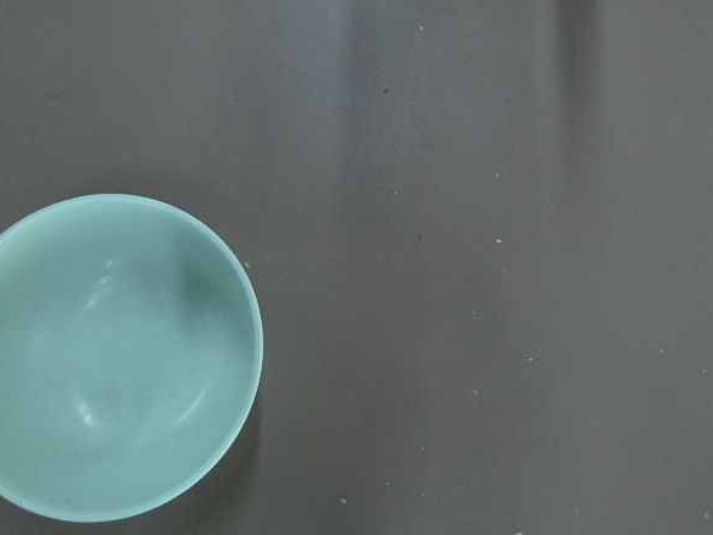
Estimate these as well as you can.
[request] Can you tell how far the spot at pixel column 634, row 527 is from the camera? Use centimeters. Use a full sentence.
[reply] Measured from the camera, the spot at pixel column 634, row 527 is 28 cm away.
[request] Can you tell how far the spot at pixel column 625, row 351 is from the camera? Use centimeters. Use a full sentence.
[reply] Measured from the camera, the spot at pixel column 625, row 351 is 30 cm away.
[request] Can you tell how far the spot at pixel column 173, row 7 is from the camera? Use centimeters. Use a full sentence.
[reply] Measured from the camera, the spot at pixel column 173, row 7 is 32 cm away.
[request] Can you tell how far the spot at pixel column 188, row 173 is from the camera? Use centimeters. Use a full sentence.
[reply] Measured from the camera, the spot at pixel column 188, row 173 is 30 cm away.
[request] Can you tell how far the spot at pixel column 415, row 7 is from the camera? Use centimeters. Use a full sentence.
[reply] Measured from the camera, the spot at pixel column 415, row 7 is 32 cm away.
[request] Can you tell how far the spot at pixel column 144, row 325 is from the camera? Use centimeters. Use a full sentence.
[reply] Measured from the camera, the spot at pixel column 144, row 325 is 28 cm away.
